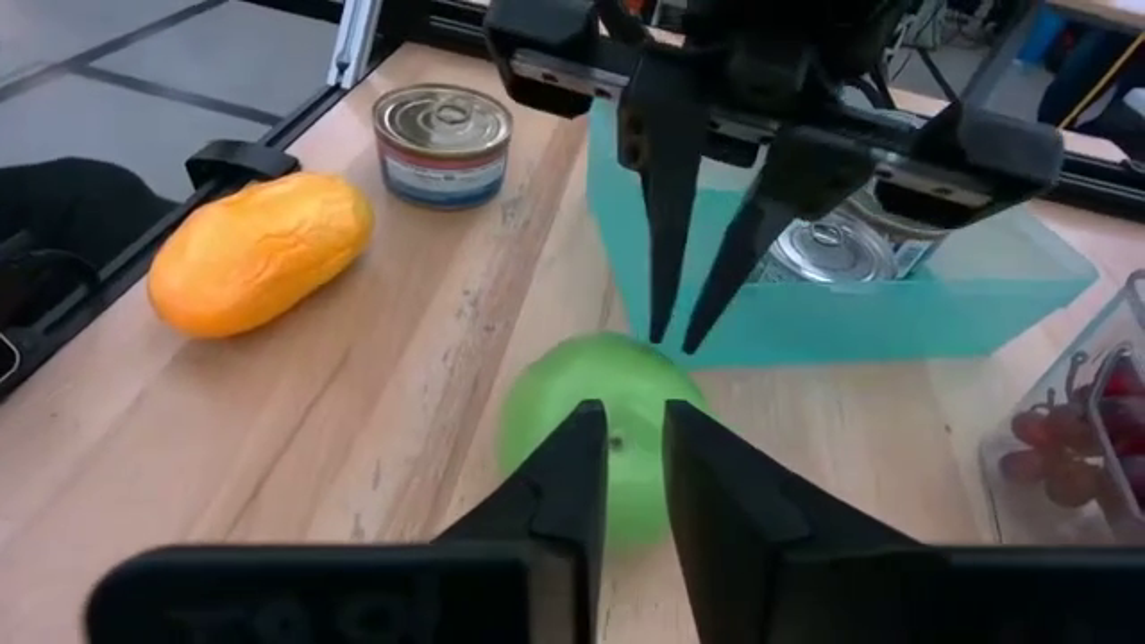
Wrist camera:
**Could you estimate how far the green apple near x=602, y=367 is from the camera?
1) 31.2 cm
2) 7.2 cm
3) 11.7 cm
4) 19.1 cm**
4

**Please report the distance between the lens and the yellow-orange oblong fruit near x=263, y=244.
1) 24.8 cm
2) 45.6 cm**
1

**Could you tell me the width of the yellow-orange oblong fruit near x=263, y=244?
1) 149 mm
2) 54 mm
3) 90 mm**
2

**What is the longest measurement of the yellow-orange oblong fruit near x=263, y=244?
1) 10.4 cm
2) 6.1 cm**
1

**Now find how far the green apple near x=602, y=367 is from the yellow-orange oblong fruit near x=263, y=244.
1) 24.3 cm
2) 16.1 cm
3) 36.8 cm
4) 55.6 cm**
2

